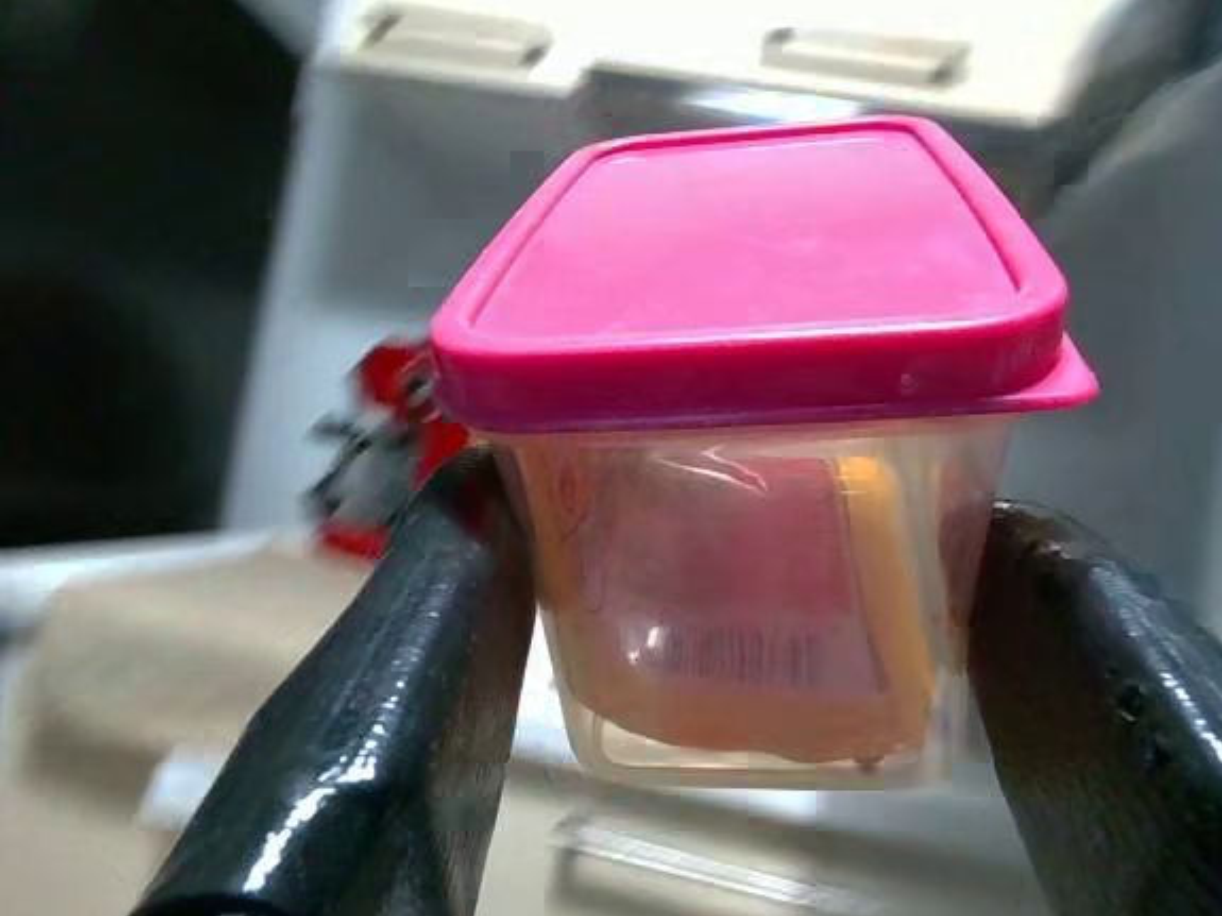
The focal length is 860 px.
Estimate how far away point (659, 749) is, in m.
0.111
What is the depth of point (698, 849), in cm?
60.1
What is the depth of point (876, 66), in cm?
88.3
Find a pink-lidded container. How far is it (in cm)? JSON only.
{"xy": [749, 355], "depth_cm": 7.3}
